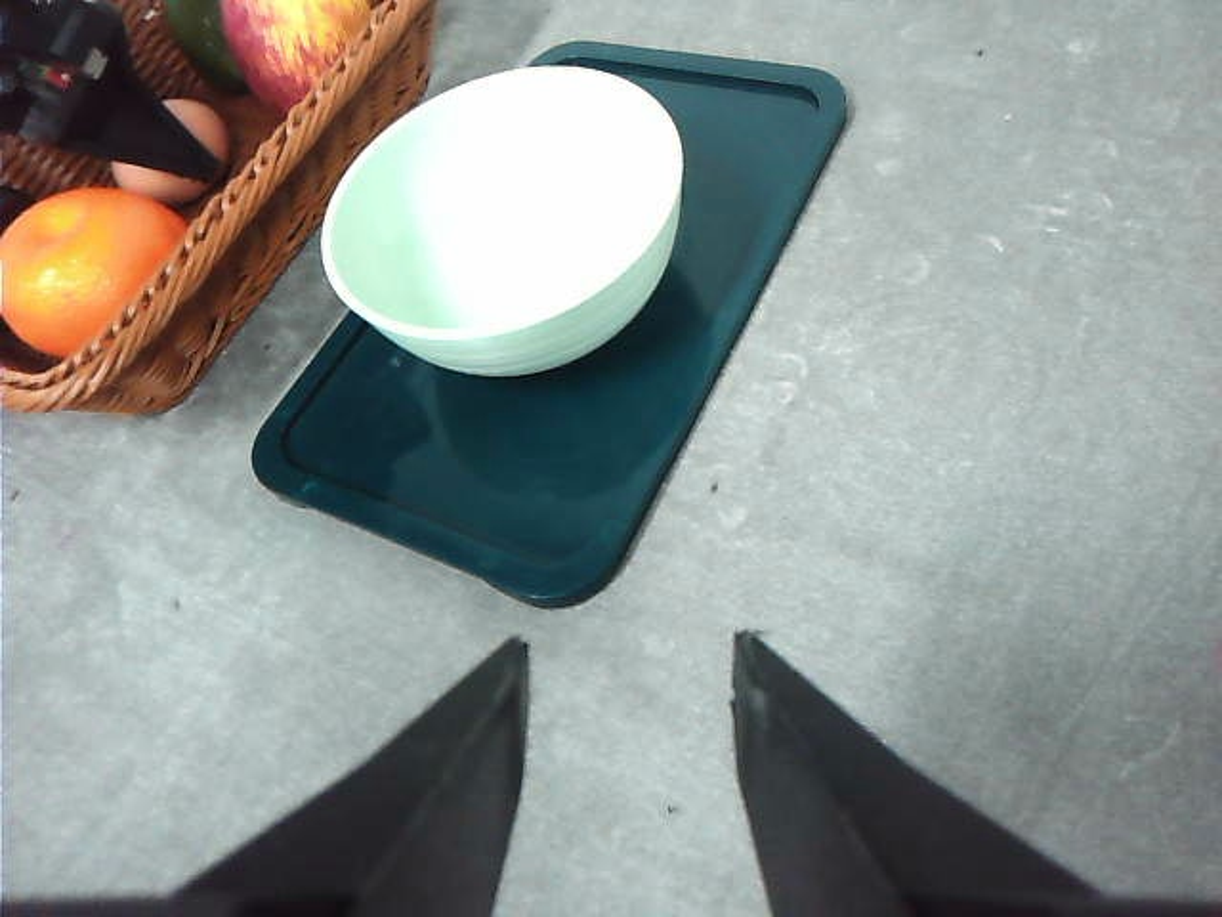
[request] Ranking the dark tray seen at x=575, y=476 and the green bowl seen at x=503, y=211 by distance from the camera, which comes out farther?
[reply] the green bowl
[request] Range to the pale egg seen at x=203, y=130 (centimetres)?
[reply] 40.4 cm
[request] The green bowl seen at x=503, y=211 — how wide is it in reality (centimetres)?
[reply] 13.1 cm
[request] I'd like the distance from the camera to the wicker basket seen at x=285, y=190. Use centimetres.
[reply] 38.0 cm
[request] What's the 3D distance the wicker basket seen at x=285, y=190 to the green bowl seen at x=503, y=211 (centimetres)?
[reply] 10.0 cm
